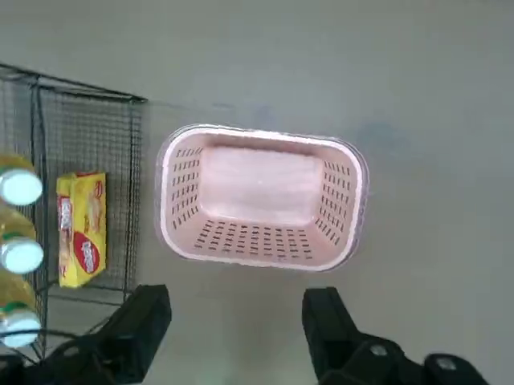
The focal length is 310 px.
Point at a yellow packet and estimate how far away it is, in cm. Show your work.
Pixel: (81, 228)
Edges: (81, 173), (83, 285)
Apparent size = √((83 - 81)² + (285 - 173)²) = 112 px
Real size ≈ 20.6 cm
Depth = focal length × real size / apparent size = 310 × 20.6 / 112 = 57.0 cm
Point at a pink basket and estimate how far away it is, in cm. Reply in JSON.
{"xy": [259, 240], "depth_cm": 54.8}
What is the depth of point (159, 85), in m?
0.580
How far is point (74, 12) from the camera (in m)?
0.557
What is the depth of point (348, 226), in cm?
46.1
